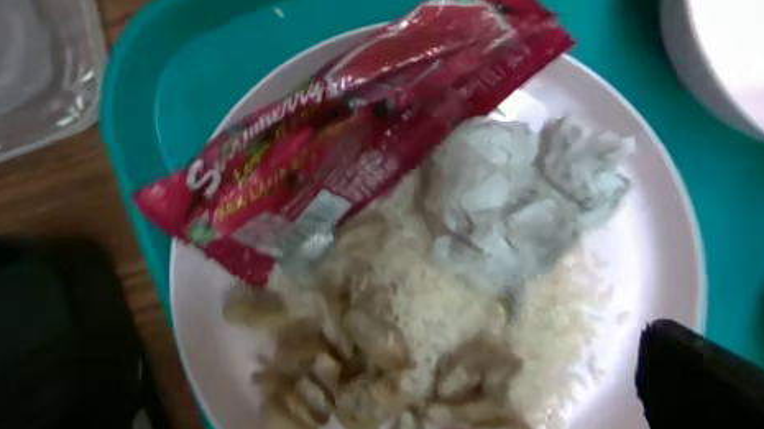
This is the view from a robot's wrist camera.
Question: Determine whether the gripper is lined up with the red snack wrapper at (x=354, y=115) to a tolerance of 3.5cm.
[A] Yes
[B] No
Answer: A

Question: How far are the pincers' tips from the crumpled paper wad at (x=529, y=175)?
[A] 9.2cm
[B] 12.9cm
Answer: A

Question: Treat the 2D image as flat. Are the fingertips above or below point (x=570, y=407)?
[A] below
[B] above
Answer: B

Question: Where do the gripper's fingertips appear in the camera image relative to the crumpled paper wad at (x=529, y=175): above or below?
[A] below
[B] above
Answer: A

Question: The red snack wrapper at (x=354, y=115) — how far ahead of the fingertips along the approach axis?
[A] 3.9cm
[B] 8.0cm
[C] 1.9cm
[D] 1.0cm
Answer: B

